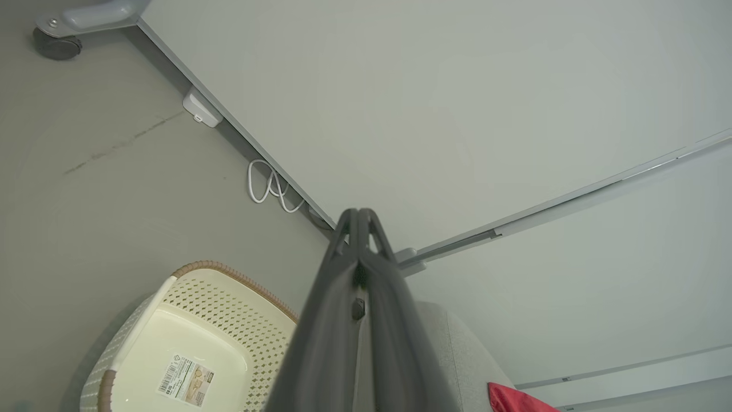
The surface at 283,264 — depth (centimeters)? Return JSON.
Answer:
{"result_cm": 74.2}
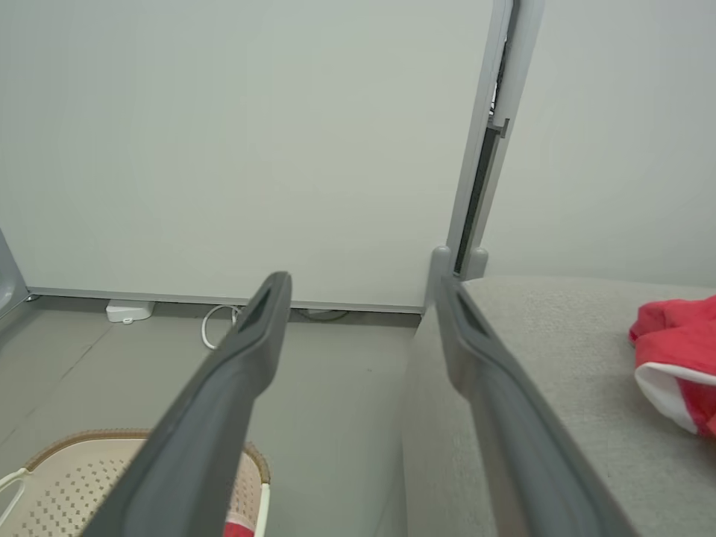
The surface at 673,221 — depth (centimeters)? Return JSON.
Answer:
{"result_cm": 71.3}
